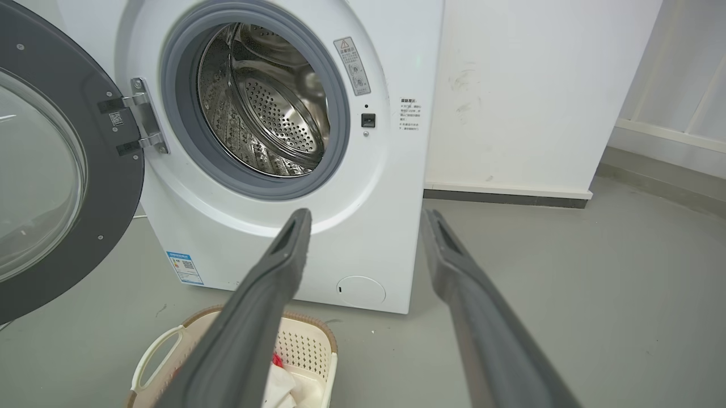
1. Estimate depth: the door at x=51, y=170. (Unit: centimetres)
Approx. 40.1 cm
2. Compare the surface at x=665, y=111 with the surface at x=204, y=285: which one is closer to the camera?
The surface at x=204, y=285
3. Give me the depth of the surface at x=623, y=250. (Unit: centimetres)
Approx. 86.9 cm
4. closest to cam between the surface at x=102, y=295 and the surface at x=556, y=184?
The surface at x=102, y=295
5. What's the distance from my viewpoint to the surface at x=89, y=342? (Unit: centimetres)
Approx. 64.5 cm
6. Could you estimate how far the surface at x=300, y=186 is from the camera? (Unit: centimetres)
Approx. 54.2 cm
